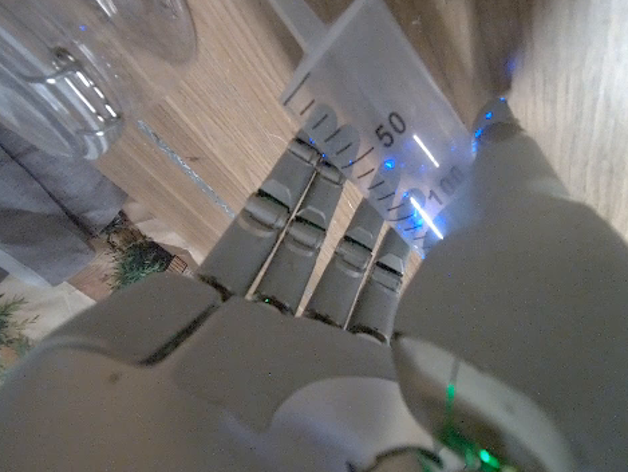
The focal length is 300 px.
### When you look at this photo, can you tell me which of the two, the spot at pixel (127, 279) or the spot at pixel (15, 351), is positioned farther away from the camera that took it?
the spot at pixel (127, 279)

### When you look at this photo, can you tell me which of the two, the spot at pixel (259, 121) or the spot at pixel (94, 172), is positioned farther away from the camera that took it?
the spot at pixel (94, 172)

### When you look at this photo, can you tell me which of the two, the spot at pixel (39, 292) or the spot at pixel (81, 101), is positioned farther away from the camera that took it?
the spot at pixel (39, 292)

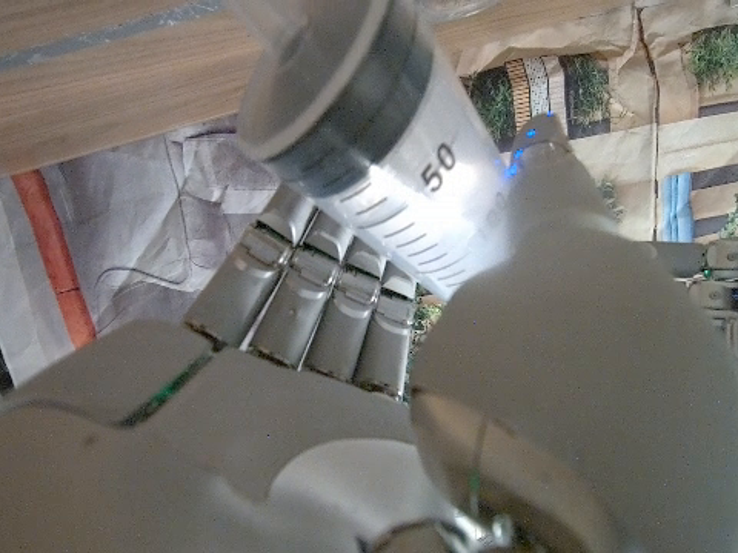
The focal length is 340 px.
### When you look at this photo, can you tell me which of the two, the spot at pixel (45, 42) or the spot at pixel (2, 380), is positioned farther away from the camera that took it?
the spot at pixel (2, 380)

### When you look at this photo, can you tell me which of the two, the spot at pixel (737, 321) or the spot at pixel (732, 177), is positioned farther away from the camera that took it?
the spot at pixel (732, 177)

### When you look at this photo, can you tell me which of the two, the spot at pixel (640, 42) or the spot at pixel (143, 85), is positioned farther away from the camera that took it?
the spot at pixel (640, 42)

